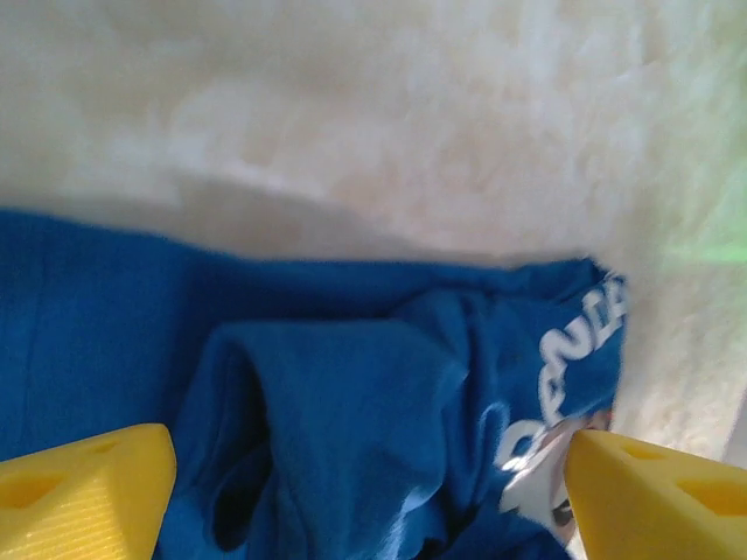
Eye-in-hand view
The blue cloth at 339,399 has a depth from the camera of 131 millimeters.
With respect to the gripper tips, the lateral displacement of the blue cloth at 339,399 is 9 millimeters left.
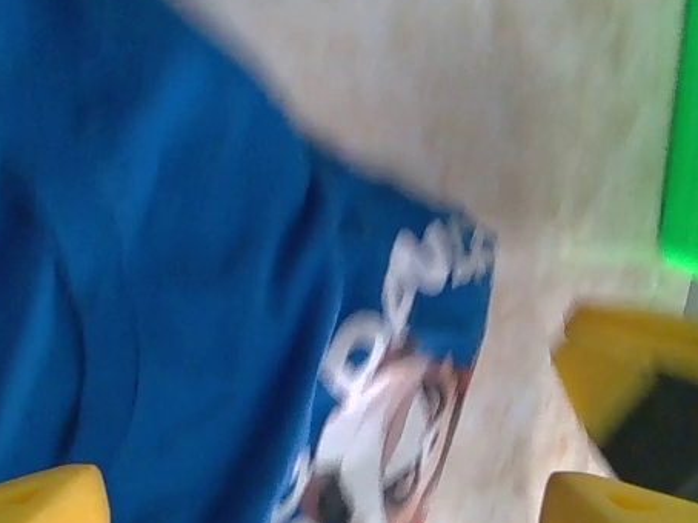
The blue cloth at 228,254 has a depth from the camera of 192 millimeters.
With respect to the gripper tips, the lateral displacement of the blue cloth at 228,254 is 30 millimeters left.
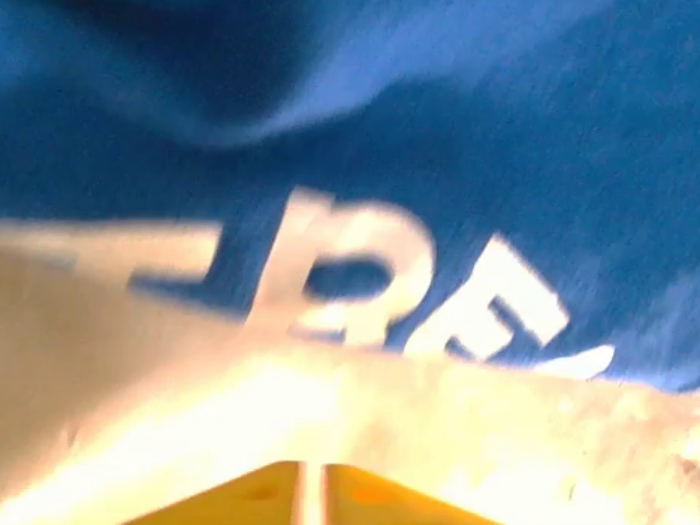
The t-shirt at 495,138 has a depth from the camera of 91 millimeters.
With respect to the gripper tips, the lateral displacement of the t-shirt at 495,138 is 28 millimeters right.
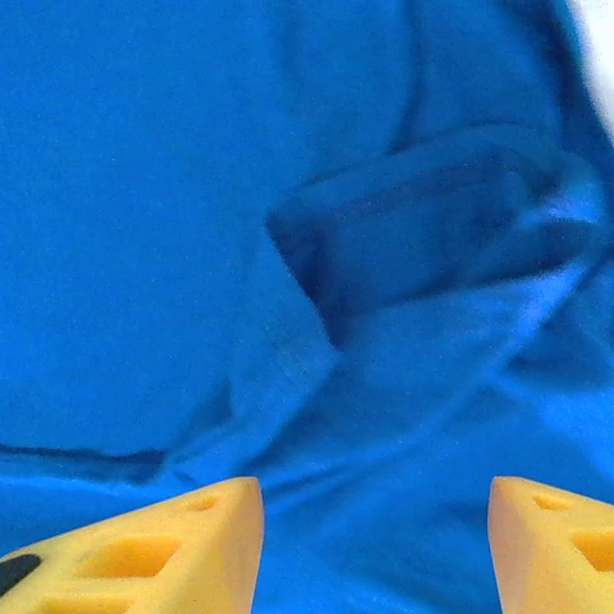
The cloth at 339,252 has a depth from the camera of 194 millimeters.
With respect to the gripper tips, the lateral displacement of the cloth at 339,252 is 13 millimeters left.
